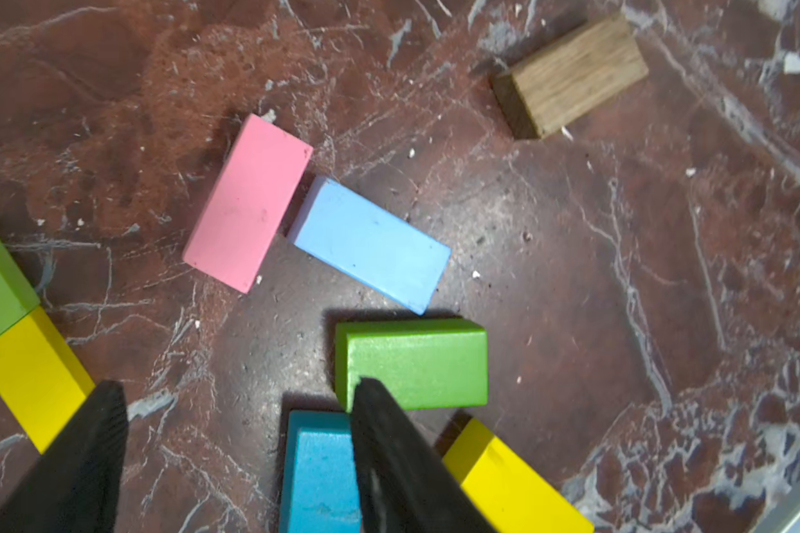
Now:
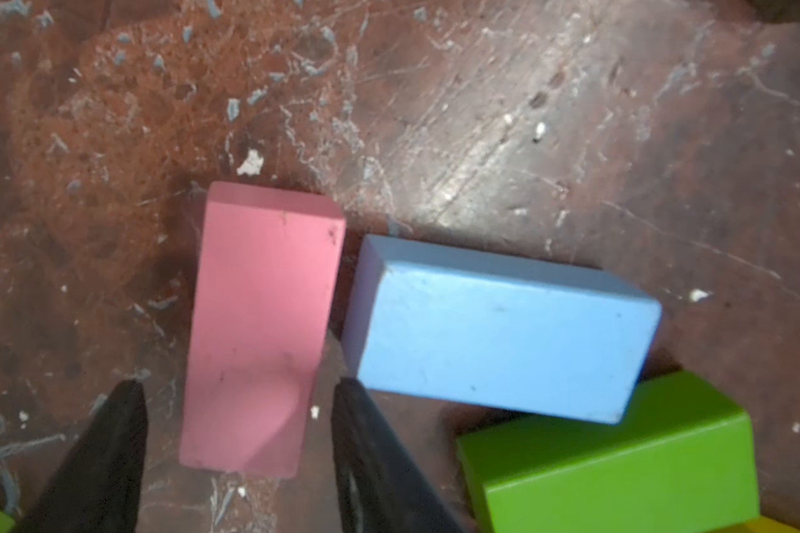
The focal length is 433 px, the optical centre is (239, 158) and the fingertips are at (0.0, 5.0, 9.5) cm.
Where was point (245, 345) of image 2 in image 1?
[244, 198]
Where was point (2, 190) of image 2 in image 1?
[132, 80]
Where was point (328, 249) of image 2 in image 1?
[301, 159]
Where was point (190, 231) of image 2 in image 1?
[225, 141]
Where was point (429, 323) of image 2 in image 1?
[340, 218]
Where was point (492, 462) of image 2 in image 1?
[353, 328]
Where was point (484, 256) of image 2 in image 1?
[374, 202]
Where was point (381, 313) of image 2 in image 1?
[317, 206]
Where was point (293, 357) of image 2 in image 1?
[267, 213]
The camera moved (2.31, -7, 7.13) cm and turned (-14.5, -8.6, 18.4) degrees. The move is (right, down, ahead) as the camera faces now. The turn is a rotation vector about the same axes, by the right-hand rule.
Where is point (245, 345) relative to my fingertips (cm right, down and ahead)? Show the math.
Match in image 1: (244, 198)
Lens distortion: small
Corrected for the turn = (244, 198) rotated by (14.5, 8.6, -18.4) degrees = (304, 75)
Parallax in y = 75 - 345 = -270 px
Pixels from centre = 75 - 158 = -83 px
Depth = (focal length * move down - pixels from centre * move ahead) / parallax = (433 * (-7) - (-83) * 7.13) / (-270) = (-3031 - (-591.79)) / (-270) = -2439.21 / (-270) = 9.0 cm
Right of the camera ~ 0.1 cm
Down from the camera ~ 3.7 cm
Offset = (right, down, depth) - fingertips = (0.1, 3.7, 9.0) - (0.0, 5.0, 9.5) = (0.1, -1.3, -0.5) cm
Would the fingertips close on that exact spot? maybe
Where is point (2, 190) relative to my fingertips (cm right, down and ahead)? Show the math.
Match in image 1: (132, 80)
Lens distortion: small
Corrected for the turn = (132, 80) rotated by (14.5, 8.6, -18.4) degrees = (155, -5)
Parallax in y = -5 - 190 = -195 px
Pixels from centre = -5 - 158 = -163 px
Depth = (focal length * move down - pixels from centre * move ahead) / parallax = (433 * (-7) - (-163) * 7.13) / (-195) = (-3031 - (-1162.19)) / (-195) = -1868.81 / (-195) = 9.6 cm
Right of the camera = (x - centre x) * depth / focal length = (2 - 239) * 9.6 / 433 = -5.3 cm
Down from the camera = (y - centre y) * depth / focal length = (190 - 158) * 9.6 / 433 = 0.7 cm
Offset = (right, down, depth) - fingertips = (-5.3, 0.7, 9.6) - (0.0, 5.0, 9.5) = (-5.3, -4.3, 0.1) cm
Would the fingertips close on that exact spot? no
